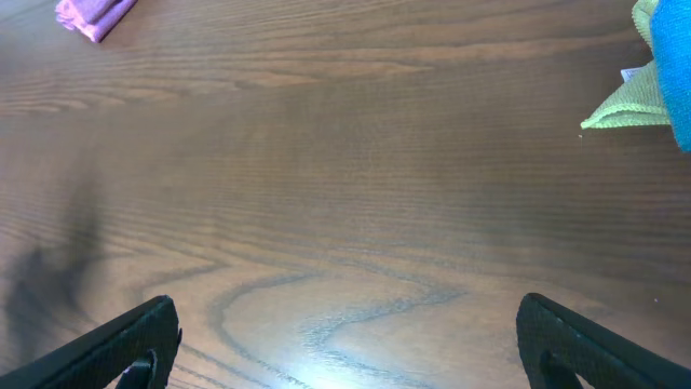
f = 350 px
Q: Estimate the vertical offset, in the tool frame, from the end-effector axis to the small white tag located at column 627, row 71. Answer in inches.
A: Move 1.9in up.
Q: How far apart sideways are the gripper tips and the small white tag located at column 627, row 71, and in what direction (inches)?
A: I'd say 7.6in to the right.
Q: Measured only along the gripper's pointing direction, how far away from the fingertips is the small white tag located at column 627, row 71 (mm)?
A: 179mm along the approach axis.
